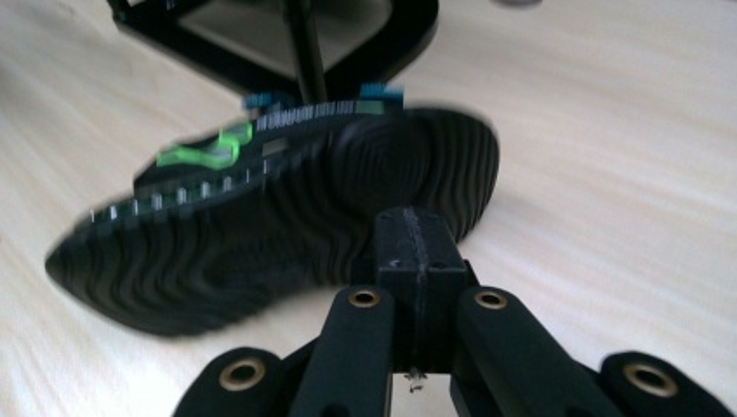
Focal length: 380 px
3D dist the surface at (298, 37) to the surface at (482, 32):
166 millimeters
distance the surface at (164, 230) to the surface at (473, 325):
110 millimeters
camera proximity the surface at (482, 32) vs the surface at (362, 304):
the surface at (362, 304)
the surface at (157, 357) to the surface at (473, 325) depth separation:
109 millimeters
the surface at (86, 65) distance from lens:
316 millimeters
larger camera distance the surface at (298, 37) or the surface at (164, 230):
the surface at (298, 37)
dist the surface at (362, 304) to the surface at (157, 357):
151 millimeters
